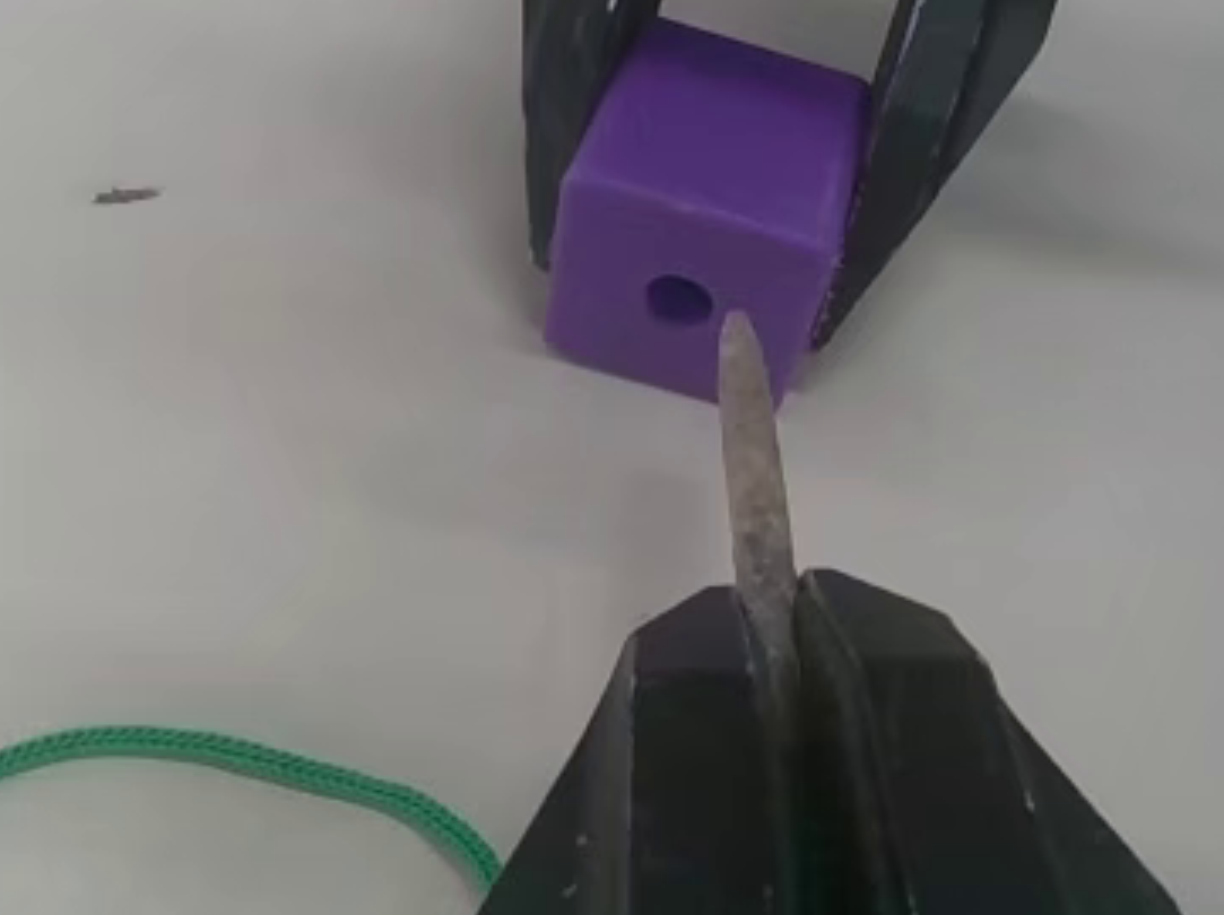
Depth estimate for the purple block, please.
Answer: 14.5 centimetres.
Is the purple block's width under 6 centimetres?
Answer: Yep.
